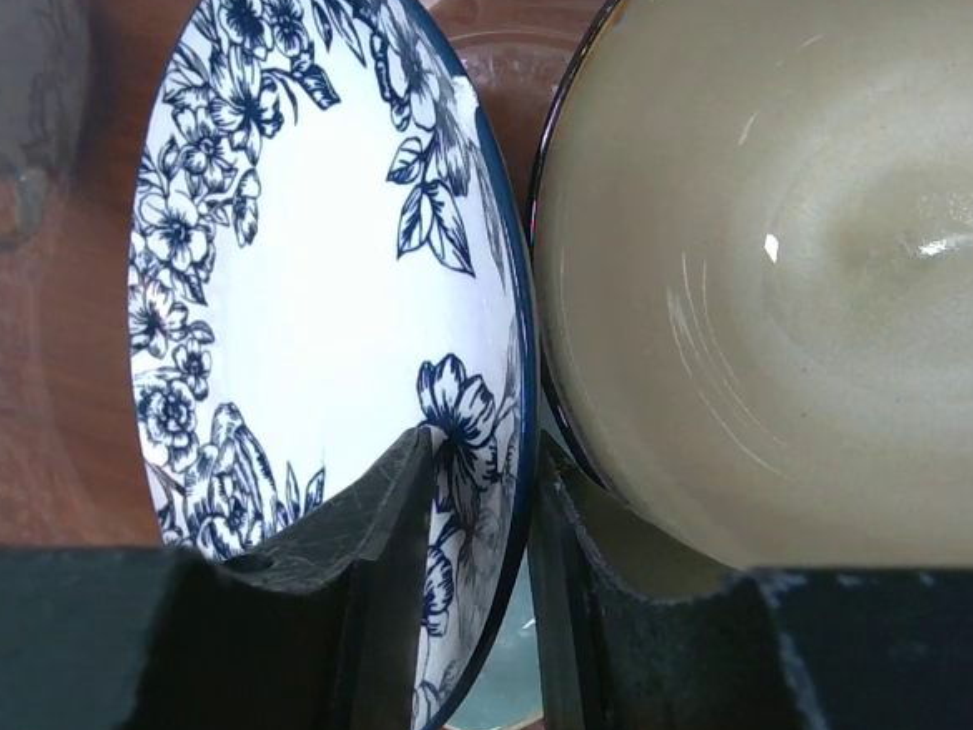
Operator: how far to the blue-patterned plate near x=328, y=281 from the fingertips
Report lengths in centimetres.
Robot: Approximately 7.3 cm.
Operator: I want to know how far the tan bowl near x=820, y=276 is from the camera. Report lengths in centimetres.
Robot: Approximately 13.7 cm.
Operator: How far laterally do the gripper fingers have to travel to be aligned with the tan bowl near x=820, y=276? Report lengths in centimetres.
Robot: 7.3 cm right.
